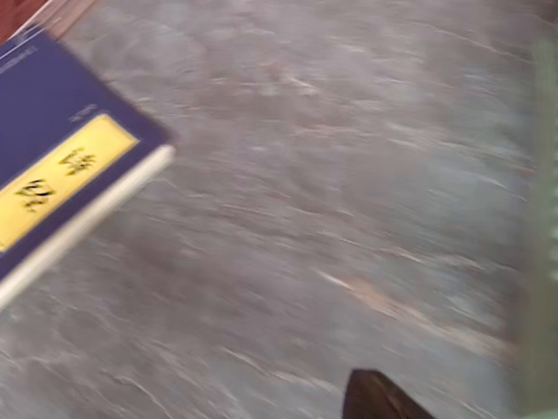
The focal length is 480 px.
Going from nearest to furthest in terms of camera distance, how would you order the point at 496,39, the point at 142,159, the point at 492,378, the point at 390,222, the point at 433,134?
the point at 142,159 → the point at 492,378 → the point at 390,222 → the point at 433,134 → the point at 496,39

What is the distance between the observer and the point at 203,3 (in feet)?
1.127

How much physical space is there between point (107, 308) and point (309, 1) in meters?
0.259

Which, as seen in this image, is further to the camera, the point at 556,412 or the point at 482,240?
the point at 482,240

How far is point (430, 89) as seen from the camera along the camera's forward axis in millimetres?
364

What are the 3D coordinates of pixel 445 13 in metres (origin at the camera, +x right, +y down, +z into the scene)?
(0.117, -0.138, 0.402)

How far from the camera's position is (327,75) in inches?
13.61

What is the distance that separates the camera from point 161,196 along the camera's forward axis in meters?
0.272

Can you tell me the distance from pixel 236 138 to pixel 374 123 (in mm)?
90

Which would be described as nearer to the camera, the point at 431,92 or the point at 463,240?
the point at 463,240

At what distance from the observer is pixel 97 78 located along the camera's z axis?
0.906ft

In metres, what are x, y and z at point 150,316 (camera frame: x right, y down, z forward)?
(-0.064, 0.050, 0.245)

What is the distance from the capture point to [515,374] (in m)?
0.293

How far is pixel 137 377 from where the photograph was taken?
23.2cm

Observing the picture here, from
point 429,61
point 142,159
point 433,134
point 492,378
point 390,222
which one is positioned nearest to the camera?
point 142,159

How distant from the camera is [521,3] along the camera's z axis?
427mm

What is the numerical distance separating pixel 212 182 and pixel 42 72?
12.3 centimetres

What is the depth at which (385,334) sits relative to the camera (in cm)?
28.1

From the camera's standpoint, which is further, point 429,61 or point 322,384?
point 429,61

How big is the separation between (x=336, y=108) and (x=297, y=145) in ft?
0.133

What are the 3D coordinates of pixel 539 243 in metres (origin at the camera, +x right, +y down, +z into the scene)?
(0.129, 0.012, 0.324)

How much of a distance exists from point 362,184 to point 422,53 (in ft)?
0.393

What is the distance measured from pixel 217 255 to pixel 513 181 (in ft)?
0.608
